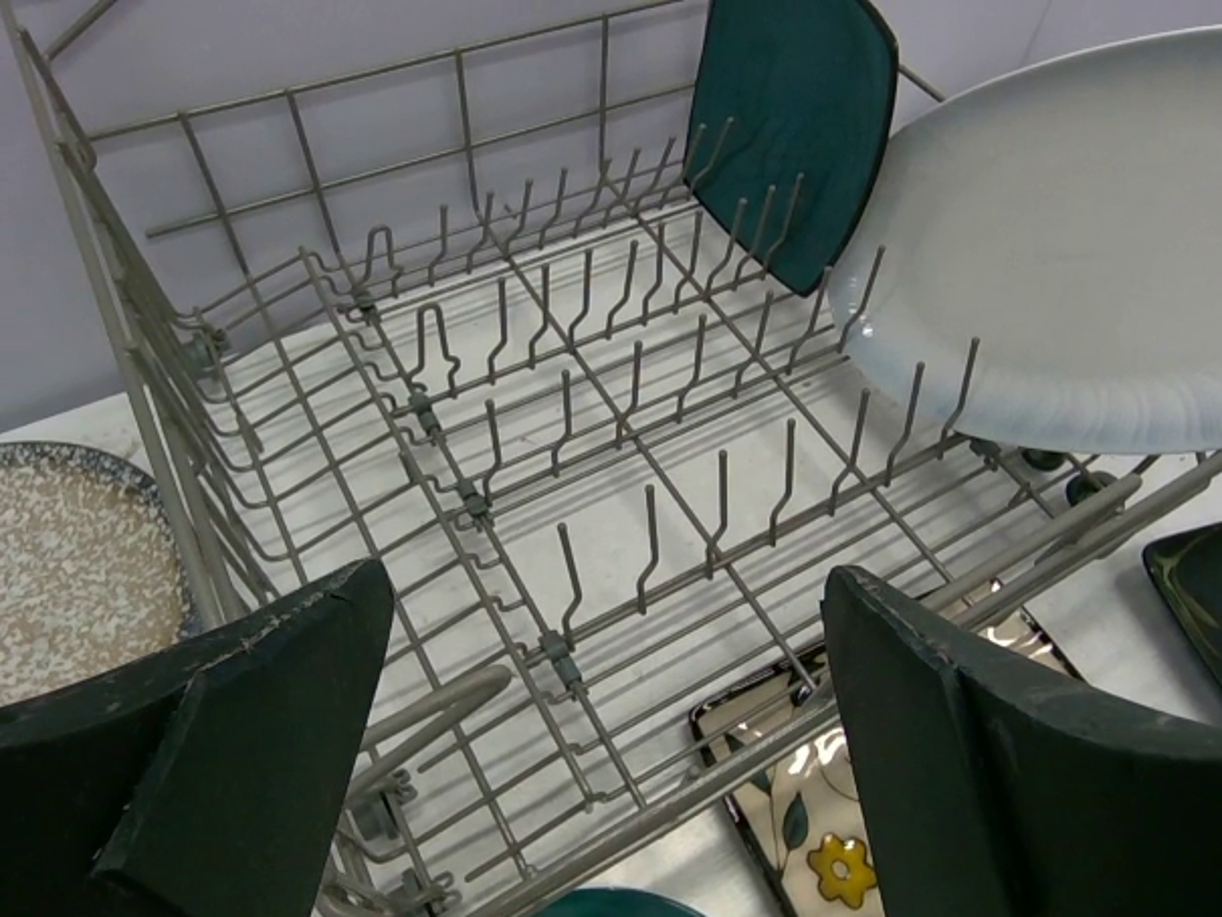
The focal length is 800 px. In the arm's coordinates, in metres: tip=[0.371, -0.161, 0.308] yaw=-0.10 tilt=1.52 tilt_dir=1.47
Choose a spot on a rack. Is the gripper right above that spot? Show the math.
Rack: at (608, 453)
Where the gripper would land: (585, 878)
Offset right in the image ~ 0.004 m
Offset up in the image ~ 0.258 m
Image right, in the arm's axes = (cos(yaw), sin(yaw)) = (cos(-0.10), sin(-0.10)) = (0.995, -0.100)
Image up, in the arm's axes = (-sin(yaw), cos(yaw)) = (0.100, 0.995)
Move = offset right * image right + offset up * image up = 0.004 * (0.995, -0.100) + 0.258 * (0.100, 0.995) = (0.030, 0.256) m
Goal = tip + move = (0.371, -0.161) + (0.030, 0.256) = (0.401, 0.095) m
Distance to move = sqrt(0.030**2 + 0.256**2) = 0.258 m
Lined up (within 0.02 m)? 0.258 >= 0.02, so no
